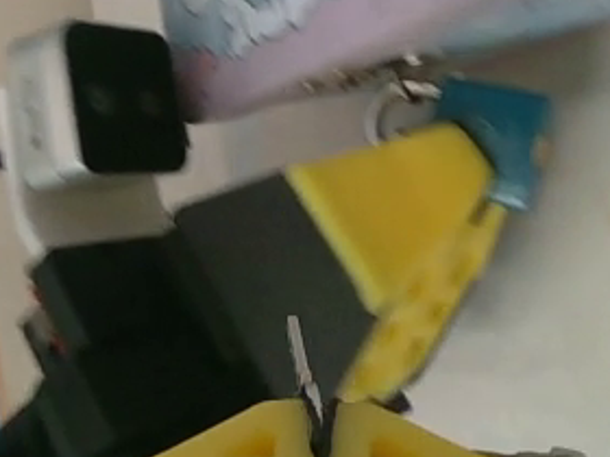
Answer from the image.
Input: In this picture, how far from the camera is point (299, 301), in centimeters?
Output: Estimated at 18.3 cm.
Input: How far back from the lens is point (264, 355), in centimeters?
Output: It's roughly 18.9 cm from the lens.
Input: Say how much deeper point (153, 164) sits than point (375, 118). In centimeters, please.
Output: Looks like 3.5 cm.
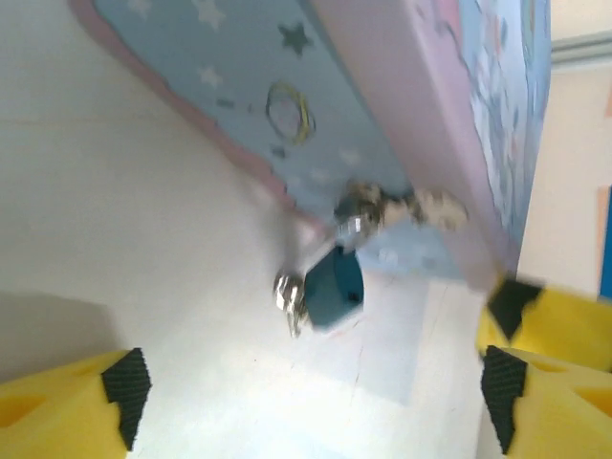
Input: In this picture, how far from the camera is point (568, 156), in centimeters?
Output: Estimated at 61.0 cm.
Input: How far back from the lens is point (227, 217), in centimeters?
Output: It's roughly 12.5 cm from the lens.
Input: Say how much deeper point (400, 431) sits than point (145, 310). In centimeters, please.
Output: Looks like 17.3 cm.
